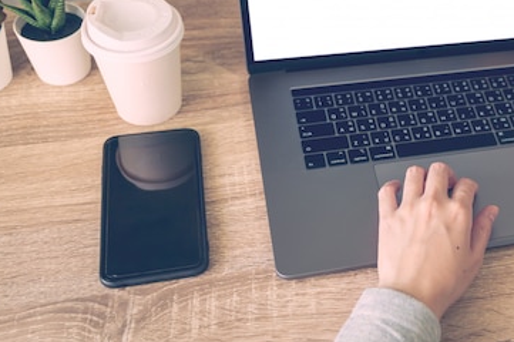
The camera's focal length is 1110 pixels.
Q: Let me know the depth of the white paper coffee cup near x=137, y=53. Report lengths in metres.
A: 0.936 m
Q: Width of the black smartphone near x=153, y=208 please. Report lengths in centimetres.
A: 8.6 cm
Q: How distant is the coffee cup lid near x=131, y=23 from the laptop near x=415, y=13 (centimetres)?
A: 25.7 cm
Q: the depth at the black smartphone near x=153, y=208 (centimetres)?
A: 91.9 cm
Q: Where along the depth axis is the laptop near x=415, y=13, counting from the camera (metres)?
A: 1.035 m
